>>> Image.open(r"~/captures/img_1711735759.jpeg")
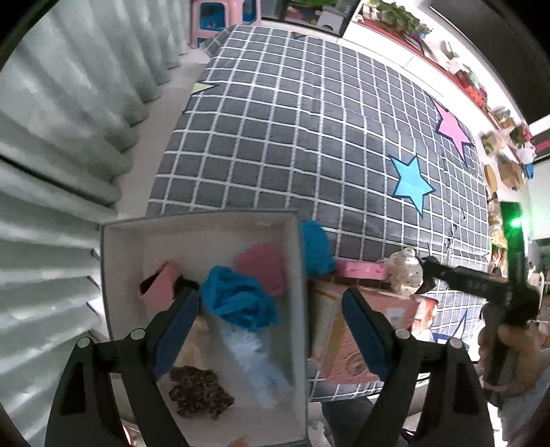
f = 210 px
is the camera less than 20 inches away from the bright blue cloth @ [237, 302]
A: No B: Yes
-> B
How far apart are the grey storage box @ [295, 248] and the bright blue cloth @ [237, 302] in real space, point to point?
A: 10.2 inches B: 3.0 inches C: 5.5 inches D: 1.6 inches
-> B
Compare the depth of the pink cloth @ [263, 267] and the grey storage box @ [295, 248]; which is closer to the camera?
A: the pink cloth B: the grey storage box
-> B
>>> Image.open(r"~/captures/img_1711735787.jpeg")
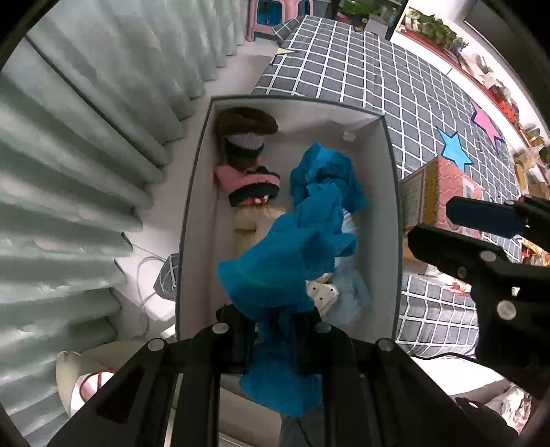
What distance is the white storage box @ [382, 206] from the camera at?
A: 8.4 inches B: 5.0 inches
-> A
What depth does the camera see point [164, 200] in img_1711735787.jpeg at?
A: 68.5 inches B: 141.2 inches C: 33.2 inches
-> C
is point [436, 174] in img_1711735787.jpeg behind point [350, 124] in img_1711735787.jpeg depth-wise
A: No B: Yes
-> A
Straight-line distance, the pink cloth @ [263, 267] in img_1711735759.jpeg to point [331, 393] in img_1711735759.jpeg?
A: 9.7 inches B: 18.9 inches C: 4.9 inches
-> A
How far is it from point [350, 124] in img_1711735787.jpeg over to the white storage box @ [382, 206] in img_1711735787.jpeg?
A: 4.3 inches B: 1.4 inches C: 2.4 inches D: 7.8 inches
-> A
